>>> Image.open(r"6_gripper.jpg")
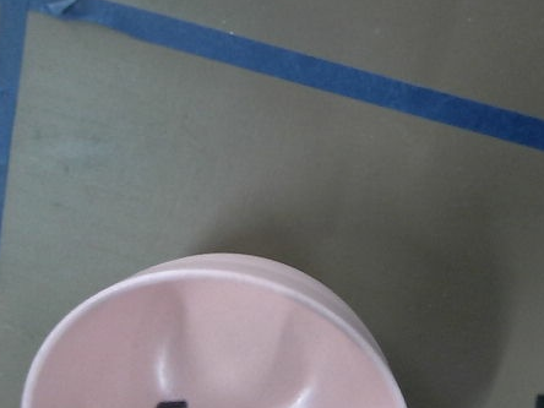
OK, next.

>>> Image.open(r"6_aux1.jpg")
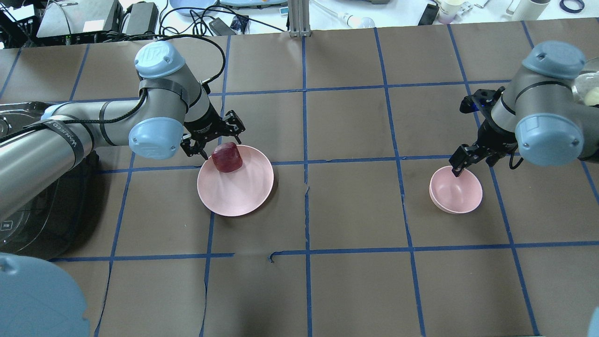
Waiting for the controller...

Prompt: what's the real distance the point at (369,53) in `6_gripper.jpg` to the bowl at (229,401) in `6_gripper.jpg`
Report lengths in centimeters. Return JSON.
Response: {"result_cm": 14.4}

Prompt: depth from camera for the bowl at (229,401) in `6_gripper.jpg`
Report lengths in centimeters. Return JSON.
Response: {"result_cm": 22.8}

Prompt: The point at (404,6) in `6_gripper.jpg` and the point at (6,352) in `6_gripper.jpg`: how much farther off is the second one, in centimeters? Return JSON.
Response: {"result_cm": 6.0}

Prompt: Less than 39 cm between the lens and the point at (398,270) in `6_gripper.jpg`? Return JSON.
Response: {"result": true}

